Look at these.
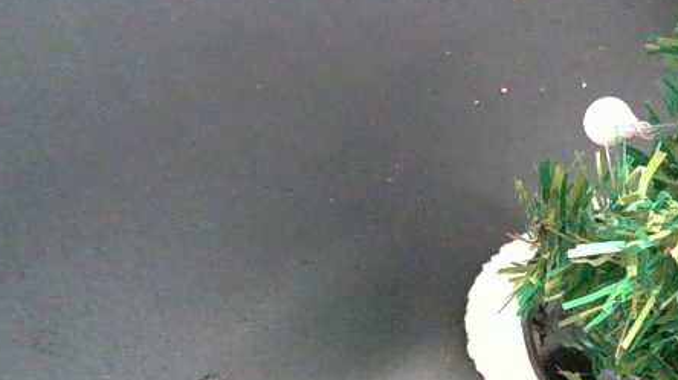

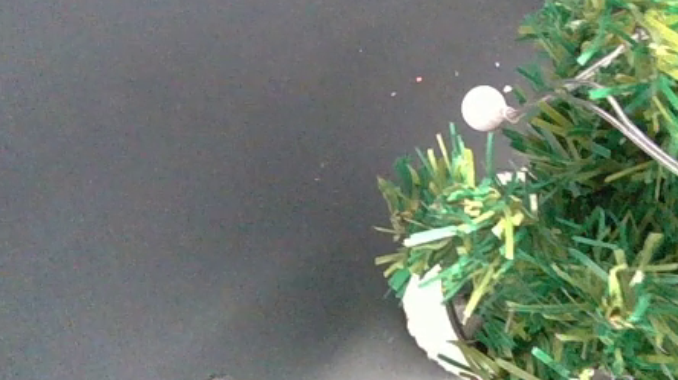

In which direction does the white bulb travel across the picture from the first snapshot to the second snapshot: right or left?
left

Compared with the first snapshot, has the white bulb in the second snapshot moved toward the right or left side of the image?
left

